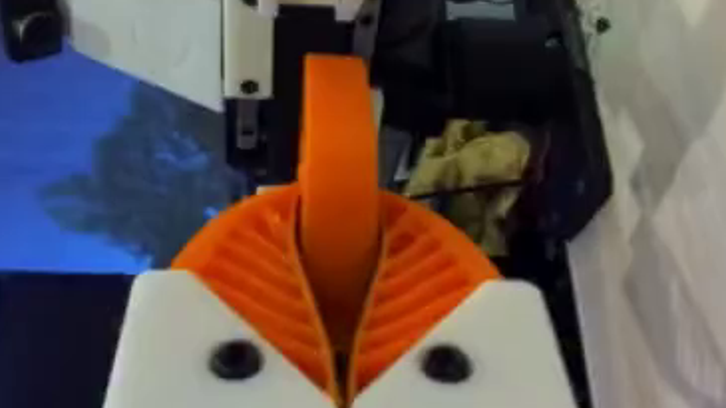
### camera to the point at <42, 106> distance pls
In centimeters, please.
253.0

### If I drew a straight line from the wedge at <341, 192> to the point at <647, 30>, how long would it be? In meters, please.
0.245

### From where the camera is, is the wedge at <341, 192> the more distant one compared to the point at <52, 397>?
nope

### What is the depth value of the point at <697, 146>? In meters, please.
0.308

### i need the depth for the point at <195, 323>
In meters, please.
0.137

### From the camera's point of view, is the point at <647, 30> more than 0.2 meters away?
yep

